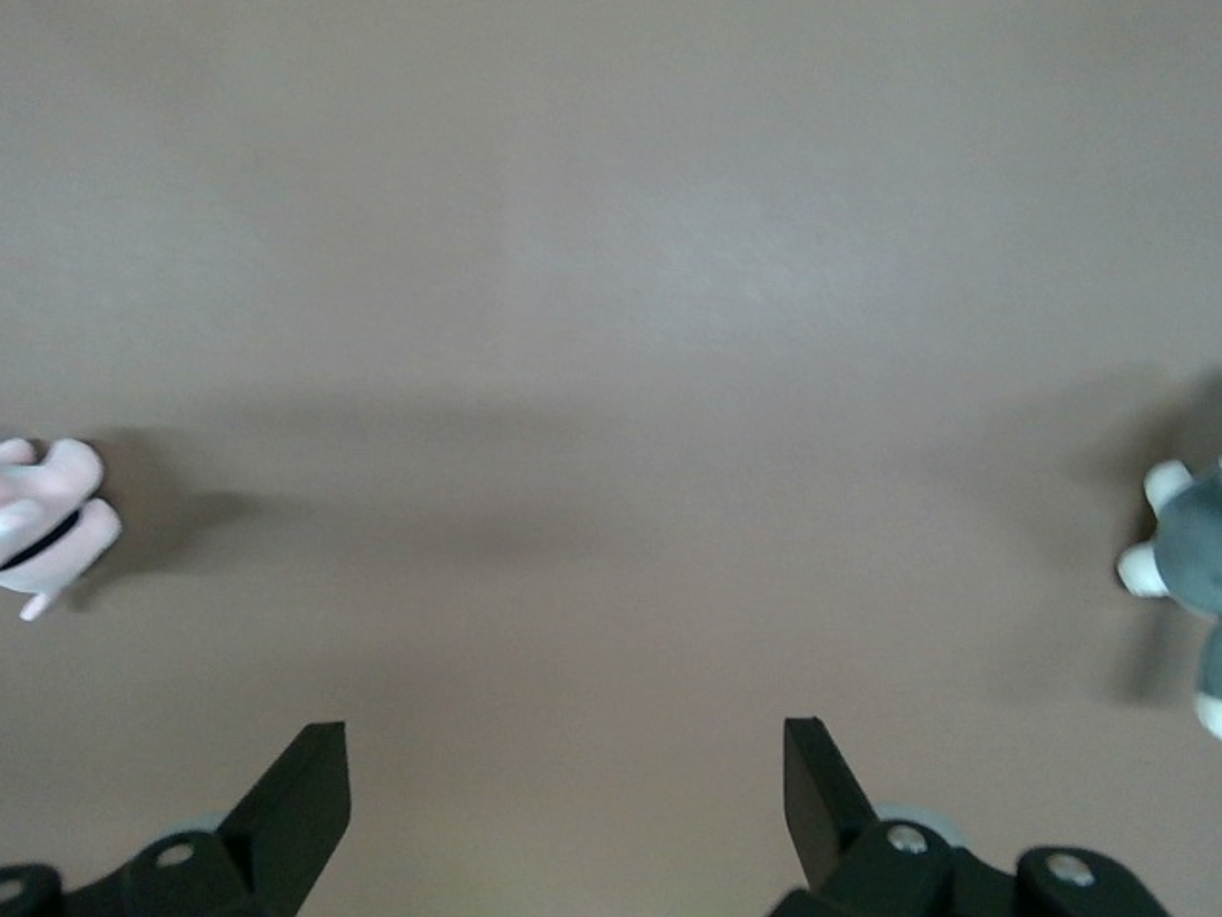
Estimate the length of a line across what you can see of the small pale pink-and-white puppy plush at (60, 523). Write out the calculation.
Actual span ≈ 11.9 cm
Edge pixels: (60, 442), (60, 591)
Span in the image = 591 − 442 = 149 px
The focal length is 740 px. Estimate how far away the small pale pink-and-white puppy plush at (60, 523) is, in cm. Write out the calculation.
Distance from the camera = focal length × actual span / span in the image = 740 × 11.9 / 149 = 59.1 cm
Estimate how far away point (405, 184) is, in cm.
56.0
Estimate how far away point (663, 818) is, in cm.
65.9
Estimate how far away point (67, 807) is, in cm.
65.9
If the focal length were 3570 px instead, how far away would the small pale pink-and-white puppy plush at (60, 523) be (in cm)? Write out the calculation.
Distance from the camera = focal length × actual span / span in the image = 3570 × 11.9 / 149 = 285.1 cm
